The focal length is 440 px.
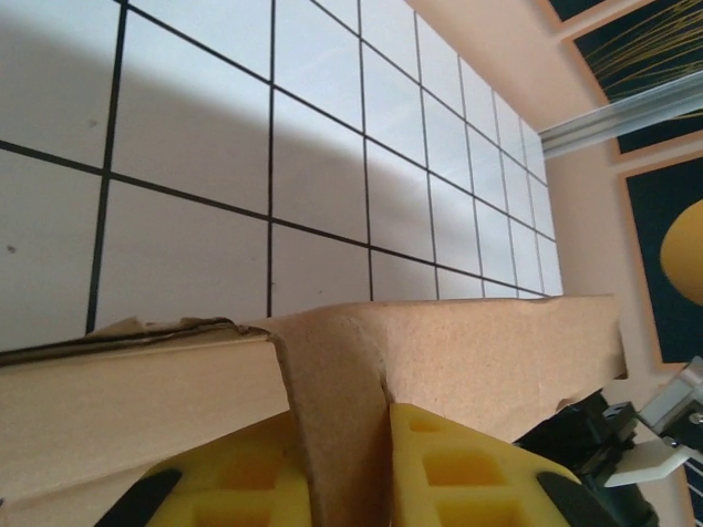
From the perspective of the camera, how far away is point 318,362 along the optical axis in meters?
0.075

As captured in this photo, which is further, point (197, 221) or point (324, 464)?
point (197, 221)

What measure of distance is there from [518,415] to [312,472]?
107mm

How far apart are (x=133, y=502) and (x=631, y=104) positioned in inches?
34.47

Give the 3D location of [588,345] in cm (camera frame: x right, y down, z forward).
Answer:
(11.6, 4.0, 21.4)

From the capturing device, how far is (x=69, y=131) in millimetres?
203

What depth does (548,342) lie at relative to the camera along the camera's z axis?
0.575 ft

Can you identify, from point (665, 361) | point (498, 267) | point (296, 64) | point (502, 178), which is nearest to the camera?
point (296, 64)

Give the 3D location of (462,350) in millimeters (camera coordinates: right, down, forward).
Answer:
(31, 24, 122)

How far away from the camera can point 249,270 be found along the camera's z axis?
0.264 meters

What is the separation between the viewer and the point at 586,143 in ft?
2.558

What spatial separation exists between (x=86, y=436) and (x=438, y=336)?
148 mm

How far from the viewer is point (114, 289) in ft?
0.673

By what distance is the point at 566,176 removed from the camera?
0.802 meters

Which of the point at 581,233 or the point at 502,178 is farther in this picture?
the point at 581,233

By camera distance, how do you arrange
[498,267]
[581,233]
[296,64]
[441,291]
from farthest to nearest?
[581,233]
[498,267]
[441,291]
[296,64]

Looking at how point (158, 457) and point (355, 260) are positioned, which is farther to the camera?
point (355, 260)

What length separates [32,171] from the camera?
0.189 m

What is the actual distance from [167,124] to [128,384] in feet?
0.461

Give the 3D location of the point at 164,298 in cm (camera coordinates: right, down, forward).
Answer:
(-9.5, 1.8, 22.2)

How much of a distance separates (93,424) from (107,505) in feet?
0.117

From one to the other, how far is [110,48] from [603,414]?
0.360 m

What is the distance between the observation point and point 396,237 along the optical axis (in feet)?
1.274
